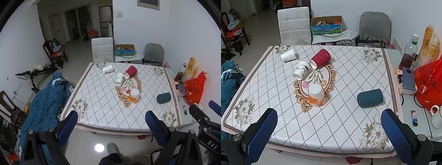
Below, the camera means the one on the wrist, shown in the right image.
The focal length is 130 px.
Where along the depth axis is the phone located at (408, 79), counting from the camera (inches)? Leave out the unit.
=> 25.5
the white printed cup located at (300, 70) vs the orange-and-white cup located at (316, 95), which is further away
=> white printed cup
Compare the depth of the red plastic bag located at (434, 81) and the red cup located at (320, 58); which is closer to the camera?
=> red plastic bag
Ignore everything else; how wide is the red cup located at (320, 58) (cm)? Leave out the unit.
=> 8.3
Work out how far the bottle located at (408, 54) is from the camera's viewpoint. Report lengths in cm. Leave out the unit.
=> 66.5
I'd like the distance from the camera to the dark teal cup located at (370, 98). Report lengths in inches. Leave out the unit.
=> 24.1
